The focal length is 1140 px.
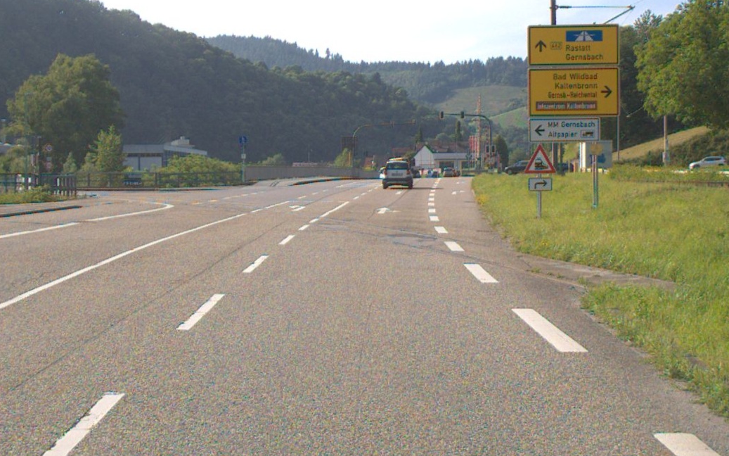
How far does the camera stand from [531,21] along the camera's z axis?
28870mm

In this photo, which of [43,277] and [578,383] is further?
[43,277]

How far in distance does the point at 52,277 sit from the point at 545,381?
7789mm

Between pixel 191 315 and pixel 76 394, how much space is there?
3649mm

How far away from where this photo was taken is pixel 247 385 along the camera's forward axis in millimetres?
7624

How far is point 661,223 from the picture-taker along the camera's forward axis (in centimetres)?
2120

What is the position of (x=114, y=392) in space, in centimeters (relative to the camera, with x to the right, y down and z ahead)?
(-160, 100, 733)

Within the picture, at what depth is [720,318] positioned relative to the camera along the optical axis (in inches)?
380

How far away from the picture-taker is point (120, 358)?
8.50m

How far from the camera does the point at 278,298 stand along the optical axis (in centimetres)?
1233

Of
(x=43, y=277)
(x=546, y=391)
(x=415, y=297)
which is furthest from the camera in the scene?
(x=43, y=277)

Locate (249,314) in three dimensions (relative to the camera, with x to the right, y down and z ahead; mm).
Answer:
(-1116, 805, 11095)

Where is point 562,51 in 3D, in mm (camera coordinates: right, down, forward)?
(5045, -4280, 28822)

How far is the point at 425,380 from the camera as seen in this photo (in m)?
7.88

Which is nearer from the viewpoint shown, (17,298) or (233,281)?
(17,298)

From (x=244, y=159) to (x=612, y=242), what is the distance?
195 feet

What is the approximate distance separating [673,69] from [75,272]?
65.8m

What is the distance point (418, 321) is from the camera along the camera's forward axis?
10646 millimetres

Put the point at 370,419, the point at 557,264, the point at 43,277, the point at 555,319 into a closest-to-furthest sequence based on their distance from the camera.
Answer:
the point at 370,419, the point at 555,319, the point at 43,277, the point at 557,264

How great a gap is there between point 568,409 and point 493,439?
0.96 metres

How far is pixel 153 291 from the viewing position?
42.2 feet

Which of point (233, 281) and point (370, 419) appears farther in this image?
point (233, 281)

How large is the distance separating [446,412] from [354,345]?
96.5 inches
